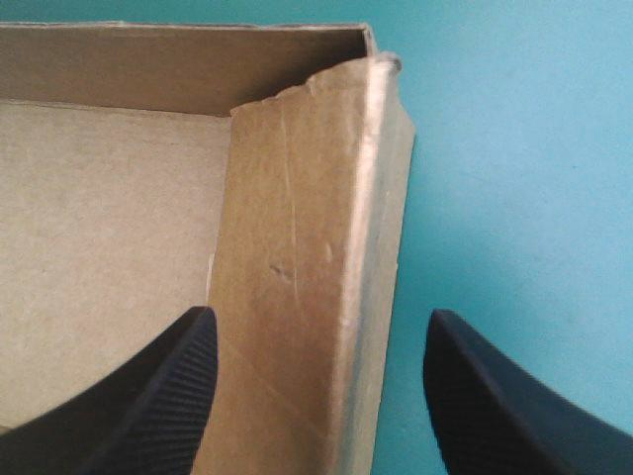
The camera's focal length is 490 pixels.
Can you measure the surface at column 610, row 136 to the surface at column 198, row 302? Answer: Approximately 0.189 m
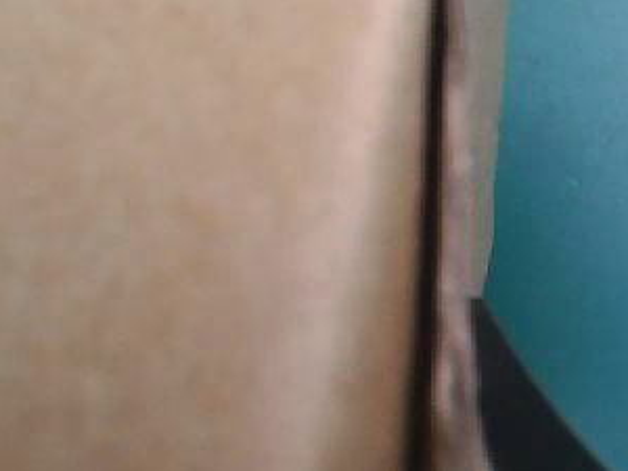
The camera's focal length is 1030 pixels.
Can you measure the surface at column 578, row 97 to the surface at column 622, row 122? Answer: Approximately 0.015 m
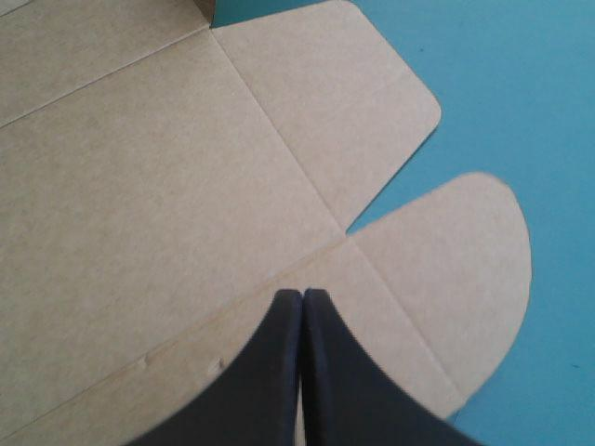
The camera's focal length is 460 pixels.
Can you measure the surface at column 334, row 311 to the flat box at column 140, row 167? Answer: Approximately 0.213 m
